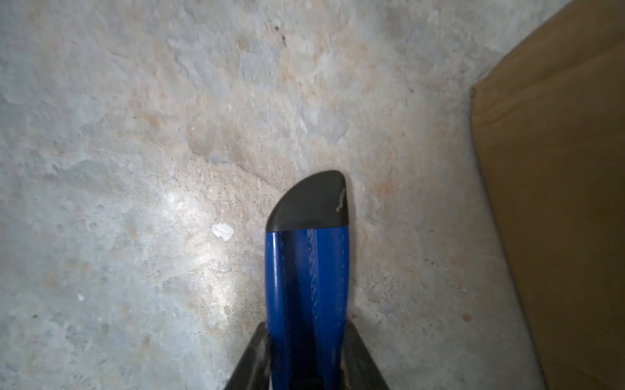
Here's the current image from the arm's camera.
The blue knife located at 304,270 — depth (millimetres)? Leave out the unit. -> 84
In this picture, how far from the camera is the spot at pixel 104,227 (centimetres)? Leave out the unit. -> 9.6
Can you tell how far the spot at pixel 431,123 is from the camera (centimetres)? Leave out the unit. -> 10.1
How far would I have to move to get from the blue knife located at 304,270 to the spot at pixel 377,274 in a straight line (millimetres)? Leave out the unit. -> 38
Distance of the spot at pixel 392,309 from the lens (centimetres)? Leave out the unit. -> 10.1
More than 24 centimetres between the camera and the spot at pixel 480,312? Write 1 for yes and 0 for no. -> 0
